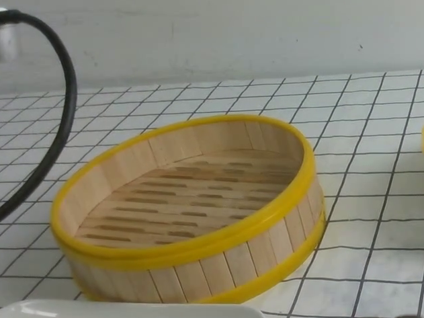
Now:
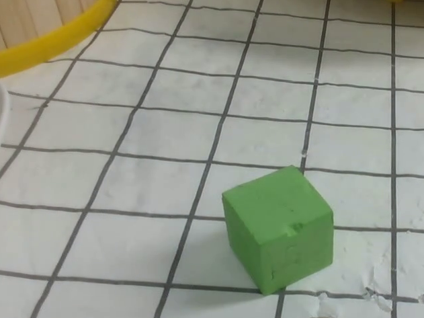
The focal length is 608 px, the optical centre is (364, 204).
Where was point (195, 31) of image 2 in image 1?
[387, 243]
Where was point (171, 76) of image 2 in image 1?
[373, 286]
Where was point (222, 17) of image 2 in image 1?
[406, 227]
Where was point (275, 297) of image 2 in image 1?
out of view
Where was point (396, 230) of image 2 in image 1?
out of view
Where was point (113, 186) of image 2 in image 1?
out of view
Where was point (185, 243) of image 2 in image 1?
out of view
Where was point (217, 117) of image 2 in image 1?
out of view
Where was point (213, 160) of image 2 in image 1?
out of view
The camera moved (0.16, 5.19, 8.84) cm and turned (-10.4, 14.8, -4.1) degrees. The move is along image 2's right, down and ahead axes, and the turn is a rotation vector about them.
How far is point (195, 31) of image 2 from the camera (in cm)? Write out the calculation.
Match in image 1: (387, 243)
Lens distortion: small
Corrected for the turn = (387, 243) rotated by (10.4, -14.8, 4.1) degrees = (228, 127)
Disparity in y = 127 - 31 = 96 px
Pixels from centre = 127 - 204 = -77 px
Depth = (focal length · move down - pixels from centre · move ahead) / disparity = (608 · 5.19 - (-77) · 8.84) / 96 = (3155.52 - (-680.68)) / 96 = 3836.2 / 96 = 40.0 cm
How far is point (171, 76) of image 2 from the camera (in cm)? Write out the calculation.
Match in image 1: (373, 286)
Lens distortion: small
Corrected for the turn = (373, 286) rotated by (10.4, -14.8, 4.1) degrees = (211, 170)
Disparity in y = 170 - 76 = 94 px
Pixels from centre = 170 - 204 = -34 px
Depth = (focal length · move down - pixels from centre · move ahead) / disparity = (608 · 5.19 - (-34) · 8.84) / 94 = (3155.52 - (-300.56)) / 94 = 3456.08 / 94 = 36.8 cm
